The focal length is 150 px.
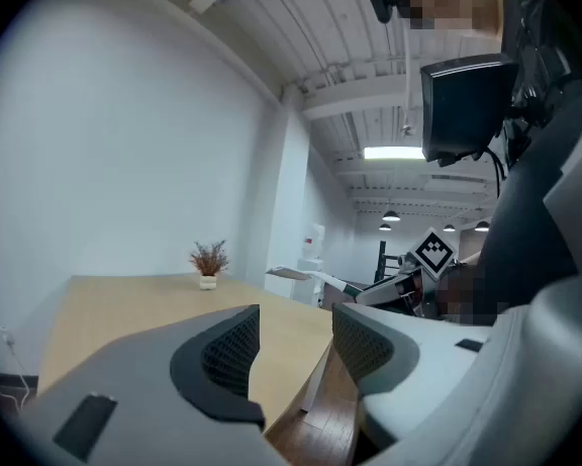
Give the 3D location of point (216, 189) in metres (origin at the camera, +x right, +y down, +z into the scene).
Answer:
(-0.630, -0.365, 1.200)

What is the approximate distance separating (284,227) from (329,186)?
8.448 ft

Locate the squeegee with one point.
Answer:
(297,273)

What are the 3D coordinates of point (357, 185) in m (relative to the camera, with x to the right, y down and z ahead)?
(2.348, -1.701, 5.008)

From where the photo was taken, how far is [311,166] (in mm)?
2862

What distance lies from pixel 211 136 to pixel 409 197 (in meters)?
5.758

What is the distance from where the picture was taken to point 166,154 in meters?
0.793

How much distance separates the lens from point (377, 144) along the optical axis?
111.24 inches

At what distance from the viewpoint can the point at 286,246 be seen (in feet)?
5.775

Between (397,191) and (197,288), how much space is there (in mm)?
5921

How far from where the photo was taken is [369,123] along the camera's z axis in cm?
230.5

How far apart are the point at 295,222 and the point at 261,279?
2.604 ft

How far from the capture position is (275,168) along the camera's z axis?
1.547 meters

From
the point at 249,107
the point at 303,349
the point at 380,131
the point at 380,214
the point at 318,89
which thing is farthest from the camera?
the point at 380,214

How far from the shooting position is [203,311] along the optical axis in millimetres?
563

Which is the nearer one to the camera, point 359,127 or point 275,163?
point 275,163

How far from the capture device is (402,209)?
484.4cm

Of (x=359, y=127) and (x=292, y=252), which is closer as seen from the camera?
(x=292, y=252)
